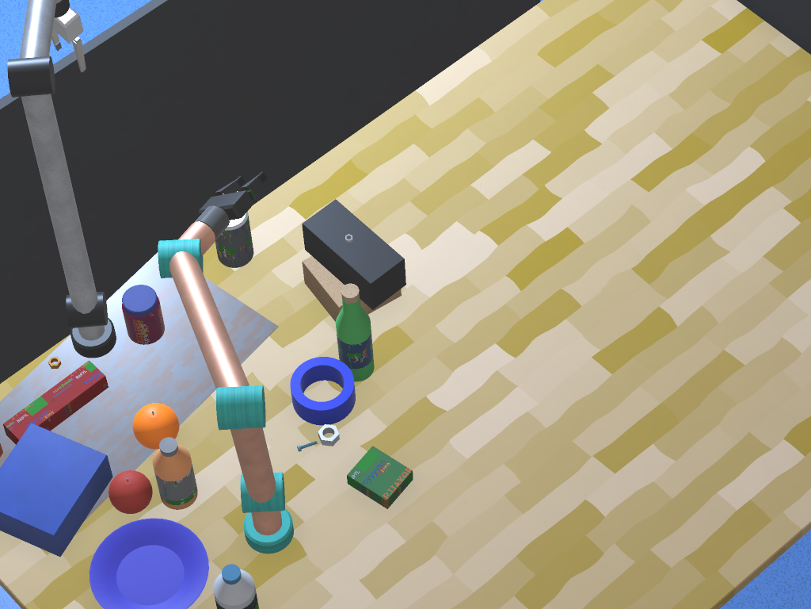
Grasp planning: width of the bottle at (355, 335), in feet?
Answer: 0.2
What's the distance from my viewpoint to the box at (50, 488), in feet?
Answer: 12.8
